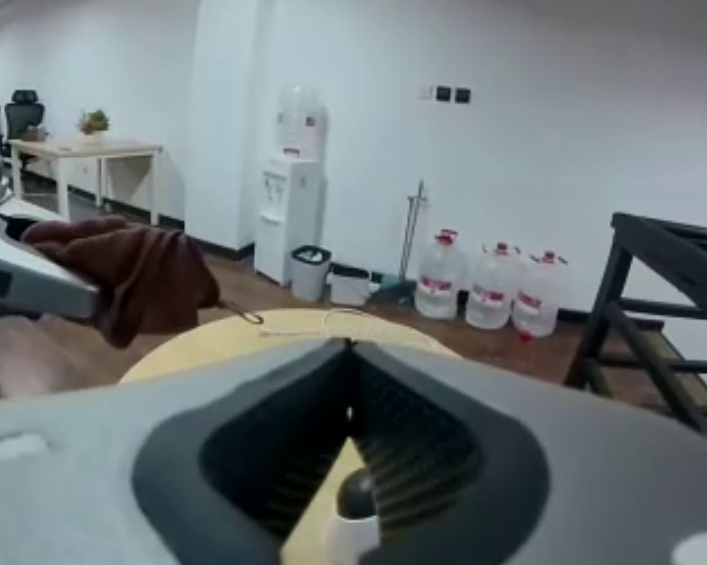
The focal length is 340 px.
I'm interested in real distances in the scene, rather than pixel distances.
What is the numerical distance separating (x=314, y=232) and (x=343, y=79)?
98.0 cm

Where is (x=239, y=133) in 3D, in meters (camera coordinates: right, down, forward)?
(-0.732, -0.911, 1.943)

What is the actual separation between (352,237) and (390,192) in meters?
0.39

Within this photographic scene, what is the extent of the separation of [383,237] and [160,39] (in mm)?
2359

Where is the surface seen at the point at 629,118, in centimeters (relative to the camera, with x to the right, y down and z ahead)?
(154.8, -79.9, 142.8)

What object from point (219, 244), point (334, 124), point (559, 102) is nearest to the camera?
point (559, 102)

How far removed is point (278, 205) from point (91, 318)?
1822mm

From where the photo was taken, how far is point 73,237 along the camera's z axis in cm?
18.8

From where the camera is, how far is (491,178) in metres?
1.79

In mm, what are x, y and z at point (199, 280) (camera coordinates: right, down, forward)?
(-107, 2, 231)

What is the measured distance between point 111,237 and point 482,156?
1.92 metres

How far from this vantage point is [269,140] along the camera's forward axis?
2.02m

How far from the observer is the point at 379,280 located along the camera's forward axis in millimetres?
2205

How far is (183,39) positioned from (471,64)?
6.980ft

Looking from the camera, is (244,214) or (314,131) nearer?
(314,131)

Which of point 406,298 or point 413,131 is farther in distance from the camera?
point 406,298

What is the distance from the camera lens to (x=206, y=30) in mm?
1721

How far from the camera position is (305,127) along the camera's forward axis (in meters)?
1.78

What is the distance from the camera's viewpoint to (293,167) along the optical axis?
181.2 centimetres

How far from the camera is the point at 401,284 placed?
212.0cm

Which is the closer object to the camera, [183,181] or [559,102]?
[559,102]

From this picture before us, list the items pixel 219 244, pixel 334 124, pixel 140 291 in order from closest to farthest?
pixel 140 291, pixel 334 124, pixel 219 244

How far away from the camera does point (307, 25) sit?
1.68 meters
